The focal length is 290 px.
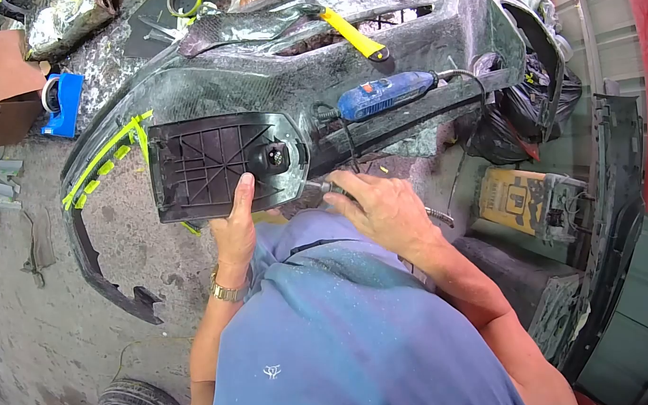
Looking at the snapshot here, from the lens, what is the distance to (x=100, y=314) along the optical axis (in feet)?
4.49

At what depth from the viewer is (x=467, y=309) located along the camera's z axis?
1.149ft

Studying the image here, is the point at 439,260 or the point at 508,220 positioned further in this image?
the point at 508,220

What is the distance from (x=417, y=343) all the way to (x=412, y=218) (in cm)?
14.2

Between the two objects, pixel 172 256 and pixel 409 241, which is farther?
pixel 172 256

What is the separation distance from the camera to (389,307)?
0.31 meters

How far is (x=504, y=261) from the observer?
1.20 m

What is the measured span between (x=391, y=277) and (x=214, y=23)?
48.4 cm

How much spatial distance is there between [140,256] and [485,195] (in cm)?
197.9

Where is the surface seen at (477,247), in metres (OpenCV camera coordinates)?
(0.869, 0.258, 1.457)

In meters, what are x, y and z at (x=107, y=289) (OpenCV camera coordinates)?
(-0.527, 0.230, 0.554)

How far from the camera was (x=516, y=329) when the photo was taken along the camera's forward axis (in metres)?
0.30

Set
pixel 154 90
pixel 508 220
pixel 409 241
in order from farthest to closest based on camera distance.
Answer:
pixel 508 220
pixel 154 90
pixel 409 241

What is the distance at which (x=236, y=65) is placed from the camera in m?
0.40

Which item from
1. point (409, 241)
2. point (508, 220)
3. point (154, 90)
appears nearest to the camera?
point (409, 241)

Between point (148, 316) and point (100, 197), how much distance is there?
0.89 meters

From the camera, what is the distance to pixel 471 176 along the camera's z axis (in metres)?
1.66

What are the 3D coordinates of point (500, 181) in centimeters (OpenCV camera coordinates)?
(99.1, -10.2, 140.6)

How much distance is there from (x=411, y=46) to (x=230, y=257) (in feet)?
1.49

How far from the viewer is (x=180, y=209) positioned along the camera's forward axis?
27.8 cm

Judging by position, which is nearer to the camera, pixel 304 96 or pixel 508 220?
pixel 304 96

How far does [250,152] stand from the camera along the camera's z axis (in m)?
0.34

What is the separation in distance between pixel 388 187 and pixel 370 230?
0.174 ft
